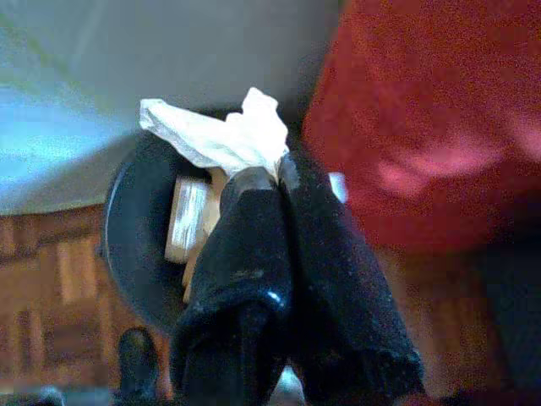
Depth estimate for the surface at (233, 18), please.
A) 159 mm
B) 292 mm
B)
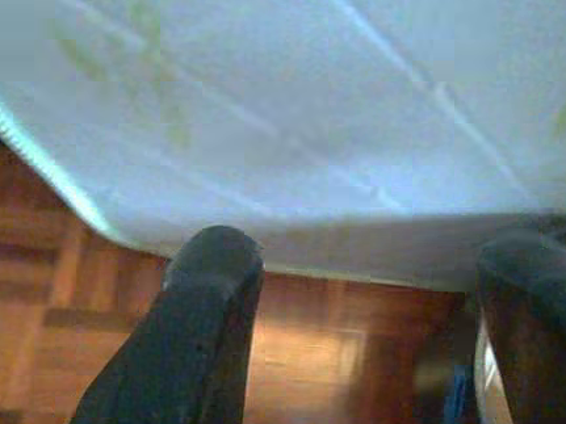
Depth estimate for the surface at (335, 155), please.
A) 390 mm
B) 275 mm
A)
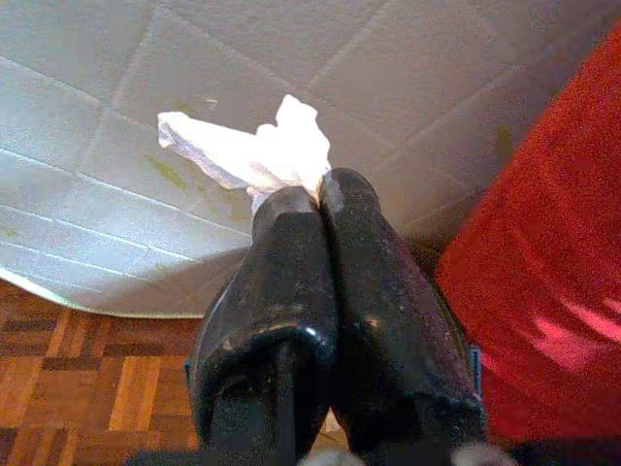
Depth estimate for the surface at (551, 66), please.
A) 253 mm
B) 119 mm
A)
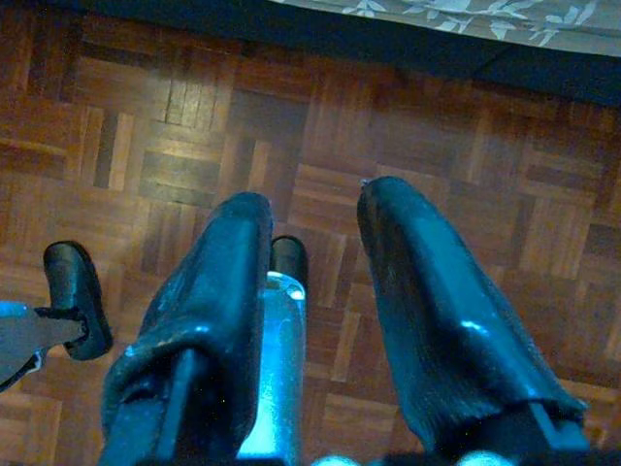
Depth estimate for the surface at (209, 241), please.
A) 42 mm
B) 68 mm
B)
